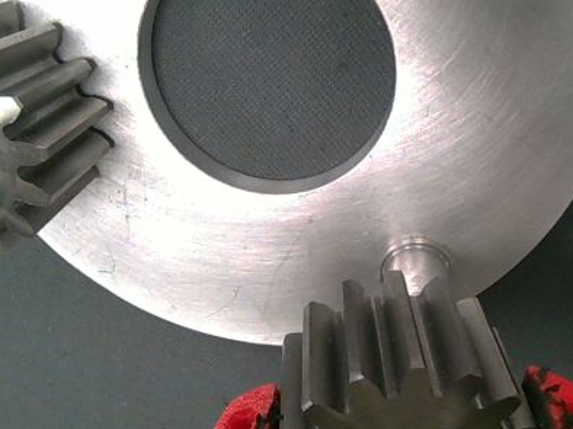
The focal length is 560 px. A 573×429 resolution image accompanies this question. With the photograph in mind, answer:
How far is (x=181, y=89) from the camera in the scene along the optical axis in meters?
0.12

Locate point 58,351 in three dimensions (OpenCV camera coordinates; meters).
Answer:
(-0.064, 0.039, 0.164)

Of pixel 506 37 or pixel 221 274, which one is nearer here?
pixel 506 37

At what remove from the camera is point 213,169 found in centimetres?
12.6

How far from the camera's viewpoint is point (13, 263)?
0.495 ft

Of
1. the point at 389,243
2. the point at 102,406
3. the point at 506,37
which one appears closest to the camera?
the point at 506,37

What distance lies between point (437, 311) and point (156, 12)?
0.08m

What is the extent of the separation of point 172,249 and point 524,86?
0.09 m

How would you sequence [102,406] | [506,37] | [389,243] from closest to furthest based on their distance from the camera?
[506,37], [389,243], [102,406]

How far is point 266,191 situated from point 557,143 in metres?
0.06

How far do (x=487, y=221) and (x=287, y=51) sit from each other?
0.06 meters

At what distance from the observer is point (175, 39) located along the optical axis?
0.384ft

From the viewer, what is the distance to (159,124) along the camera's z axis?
0.12 m

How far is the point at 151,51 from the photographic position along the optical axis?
0.12 metres

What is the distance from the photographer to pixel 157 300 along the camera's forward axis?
142 millimetres

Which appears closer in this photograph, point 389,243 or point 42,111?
point 42,111

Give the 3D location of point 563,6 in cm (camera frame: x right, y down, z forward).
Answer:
(5.1, -3.8, 9.8)

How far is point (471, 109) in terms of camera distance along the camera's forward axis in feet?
0.36

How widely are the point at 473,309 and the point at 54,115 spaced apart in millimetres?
81

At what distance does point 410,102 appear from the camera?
0.11 metres

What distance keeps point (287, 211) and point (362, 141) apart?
2.3cm

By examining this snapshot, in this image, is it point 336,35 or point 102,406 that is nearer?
point 336,35

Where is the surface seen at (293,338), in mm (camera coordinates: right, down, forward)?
(1, 22, 98)
